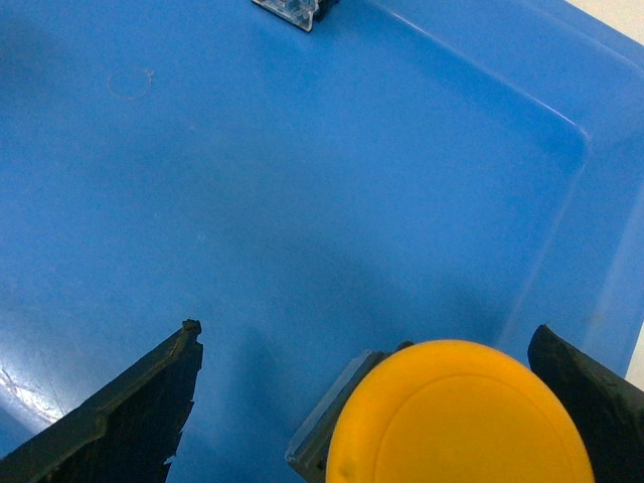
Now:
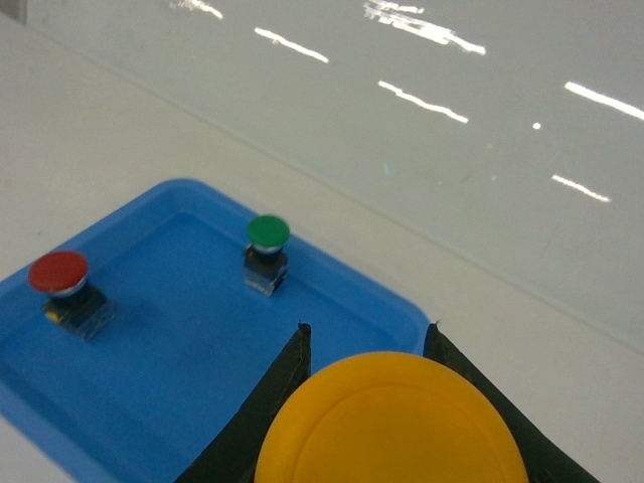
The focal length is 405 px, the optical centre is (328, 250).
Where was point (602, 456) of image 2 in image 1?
out of view
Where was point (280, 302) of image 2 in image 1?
[330, 48]
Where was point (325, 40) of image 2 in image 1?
out of view
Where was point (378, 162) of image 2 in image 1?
out of view
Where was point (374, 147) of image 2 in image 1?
out of view
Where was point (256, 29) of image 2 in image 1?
out of view
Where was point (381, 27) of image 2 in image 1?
out of view
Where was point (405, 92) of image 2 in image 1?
out of view
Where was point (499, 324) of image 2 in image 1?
out of view
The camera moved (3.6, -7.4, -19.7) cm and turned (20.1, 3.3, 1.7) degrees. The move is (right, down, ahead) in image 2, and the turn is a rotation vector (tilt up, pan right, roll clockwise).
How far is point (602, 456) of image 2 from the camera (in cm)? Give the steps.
Same point in image 1: out of view, so can't triangulate
Estimated depth ≈ 35.1 cm
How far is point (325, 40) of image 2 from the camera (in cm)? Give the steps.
Same point in image 1: out of view, so can't triangulate
Estimated depth ≈ 49.2 cm
